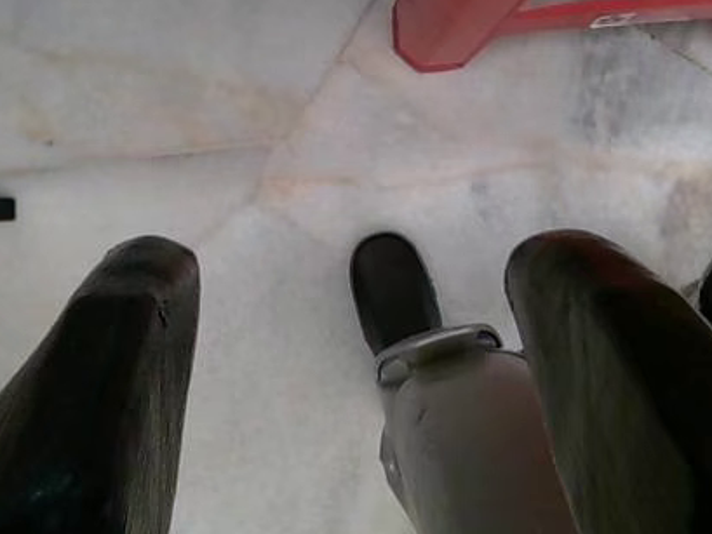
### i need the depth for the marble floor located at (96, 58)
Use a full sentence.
The range from the camera to the marble floor located at (96, 58) is 645 millimetres.

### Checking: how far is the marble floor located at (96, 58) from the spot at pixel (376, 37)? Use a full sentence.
The spot at pixel (376, 37) lies at a distance from the marble floor located at (96, 58) of about 265 millimetres.

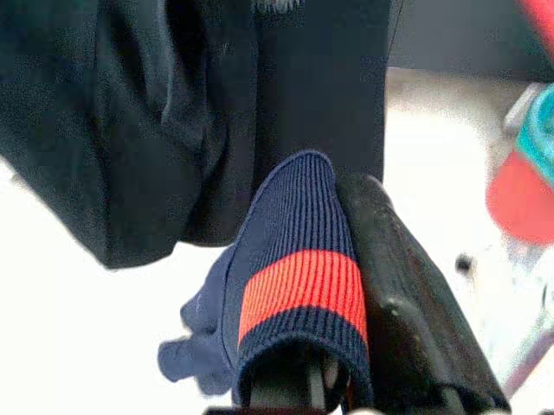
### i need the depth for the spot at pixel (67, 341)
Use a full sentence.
The range from the camera to the spot at pixel (67, 341) is 736 millimetres.

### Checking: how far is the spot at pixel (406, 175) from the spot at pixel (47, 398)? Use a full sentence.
The spot at pixel (47, 398) lies at a distance from the spot at pixel (406, 175) of about 928 millimetres.

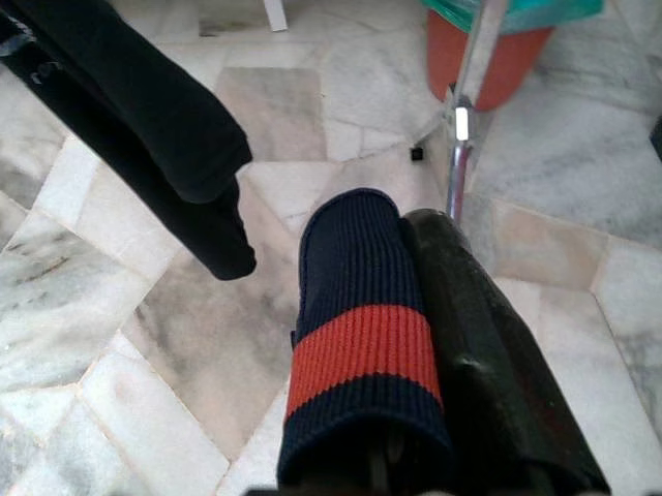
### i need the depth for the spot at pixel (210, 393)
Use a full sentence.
The range from the camera to the spot at pixel (210, 393) is 713 millimetres.

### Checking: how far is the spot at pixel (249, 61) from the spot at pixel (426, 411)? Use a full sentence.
The spot at pixel (426, 411) lies at a distance from the spot at pixel (249, 61) of about 1039 millimetres.

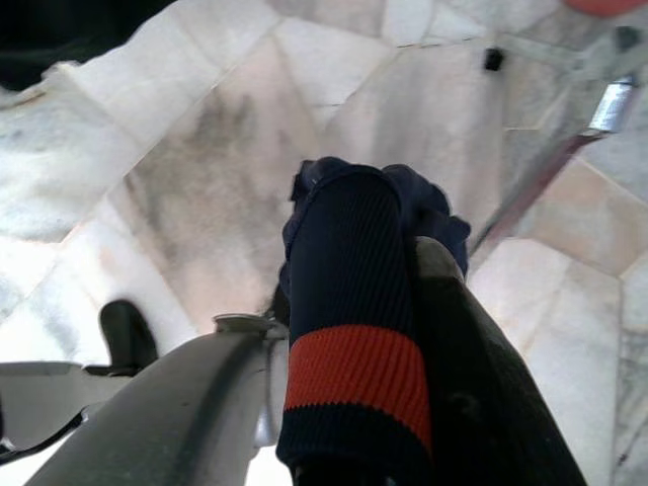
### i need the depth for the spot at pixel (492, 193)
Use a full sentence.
The range from the camera to the spot at pixel (492, 193) is 654 millimetres.

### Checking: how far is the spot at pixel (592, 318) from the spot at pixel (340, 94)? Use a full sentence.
The spot at pixel (340, 94) lies at a distance from the spot at pixel (592, 318) of about 541 millimetres.

